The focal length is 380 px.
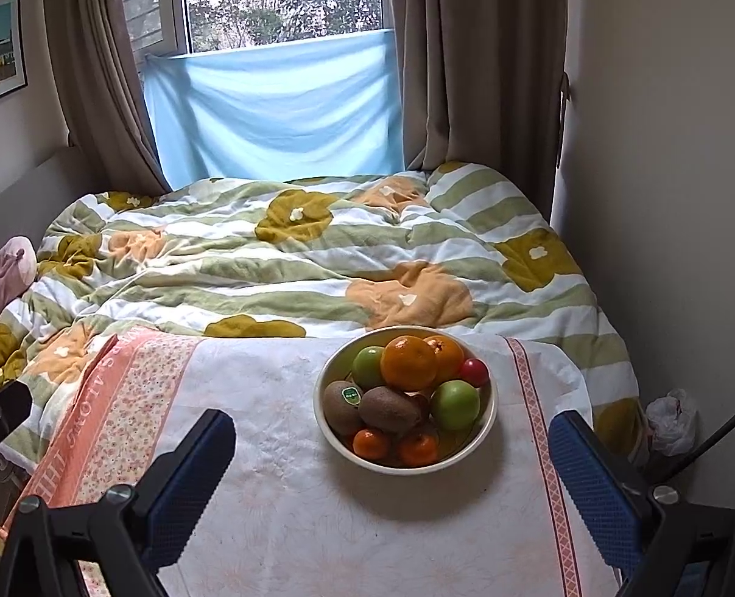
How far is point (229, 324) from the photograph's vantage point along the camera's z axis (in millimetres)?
806

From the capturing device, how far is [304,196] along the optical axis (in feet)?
3.64

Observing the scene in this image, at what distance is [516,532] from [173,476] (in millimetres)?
329

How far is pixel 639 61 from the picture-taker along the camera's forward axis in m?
0.64

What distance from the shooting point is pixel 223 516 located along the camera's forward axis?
314 millimetres

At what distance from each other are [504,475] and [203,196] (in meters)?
1.36

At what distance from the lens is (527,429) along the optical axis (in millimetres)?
369

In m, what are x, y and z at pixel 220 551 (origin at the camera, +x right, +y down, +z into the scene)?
(-0.149, 0.245, 0.284)

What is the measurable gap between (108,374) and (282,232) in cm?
66.7

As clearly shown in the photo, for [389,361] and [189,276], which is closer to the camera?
[389,361]

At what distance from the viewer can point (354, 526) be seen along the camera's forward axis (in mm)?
307

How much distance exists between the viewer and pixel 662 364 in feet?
2.31

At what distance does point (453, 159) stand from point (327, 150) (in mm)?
568

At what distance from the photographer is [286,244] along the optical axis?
1005 mm

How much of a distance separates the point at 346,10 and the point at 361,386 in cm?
145.7

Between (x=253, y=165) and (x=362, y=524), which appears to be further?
(x=253, y=165)

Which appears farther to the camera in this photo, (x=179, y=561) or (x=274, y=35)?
(x=274, y=35)

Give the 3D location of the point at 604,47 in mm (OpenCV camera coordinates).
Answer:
(704, -777, 773)

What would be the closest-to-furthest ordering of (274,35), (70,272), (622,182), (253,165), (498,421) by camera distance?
(498,421) < (622,182) < (70,272) < (274,35) < (253,165)

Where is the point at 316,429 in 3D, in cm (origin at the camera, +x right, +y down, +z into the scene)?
(-5.7, 14.4, 39.4)

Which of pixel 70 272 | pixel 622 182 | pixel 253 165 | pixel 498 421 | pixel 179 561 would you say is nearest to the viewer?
pixel 179 561

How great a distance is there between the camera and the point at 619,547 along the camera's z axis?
0.192 feet

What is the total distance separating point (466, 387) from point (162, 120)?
5.685 ft
